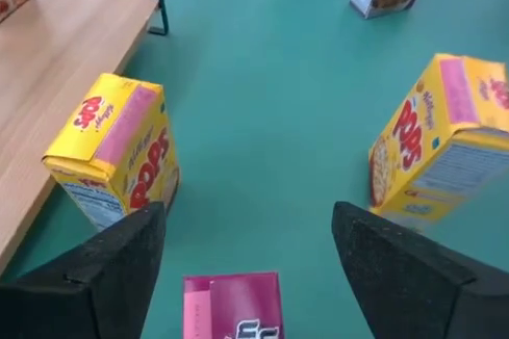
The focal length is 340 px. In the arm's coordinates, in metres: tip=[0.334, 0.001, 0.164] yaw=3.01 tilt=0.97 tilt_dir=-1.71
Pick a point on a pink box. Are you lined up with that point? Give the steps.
Pink box: pixel (232, 308)
Where the gripper would land, going straight down: (232, 317)
Gap right in the image: about -0.005 m
Gap up in the image: about -0.019 m, after correcting for the viewing angle (in raw pixels, the point is above the landing spot)
Image right, in the arm's axes = (cos(yaw), sin(yaw)) = (cos(3.01), sin(3.01)) = (-0.991, 0.131)
Image up, in the arm's axes = (-sin(yaw), cos(yaw)) = (-0.131, -0.991)
Move = gap right * image right + gap up * image up = -0.005 * (-0.991, 0.131) + (-0.019) * (-0.131, -0.991) = (0.007, 0.018) m
New position = tip + move = (0.334, 0.001) + (0.007, 0.018) = (0.341, 0.019) m
Length of the move = sqrt(0.007^2 + 0.018^2) = 0.019 m
Lined up (within 0.02 m)? 0.019 < 0.02, so yes
